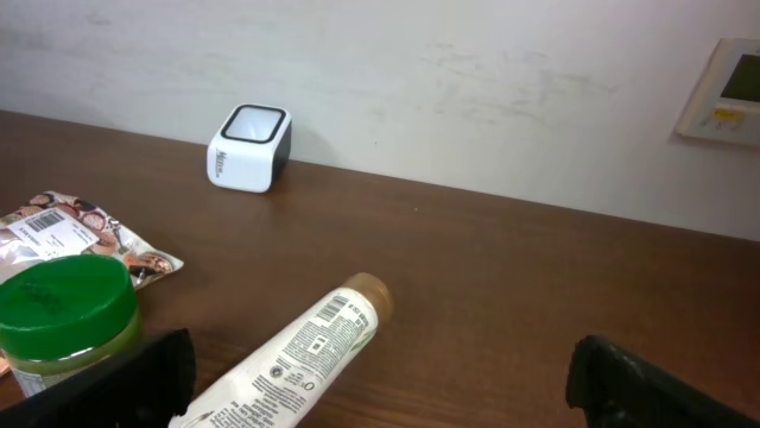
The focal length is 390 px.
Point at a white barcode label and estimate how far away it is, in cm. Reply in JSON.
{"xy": [49, 231], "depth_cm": 33.1}
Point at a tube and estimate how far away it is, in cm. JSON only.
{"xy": [265, 394], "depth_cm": 23.2}
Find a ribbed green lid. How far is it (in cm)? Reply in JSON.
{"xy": [69, 299], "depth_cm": 21.7}
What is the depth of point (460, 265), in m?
0.437
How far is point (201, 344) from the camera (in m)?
0.301
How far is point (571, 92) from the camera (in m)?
0.536
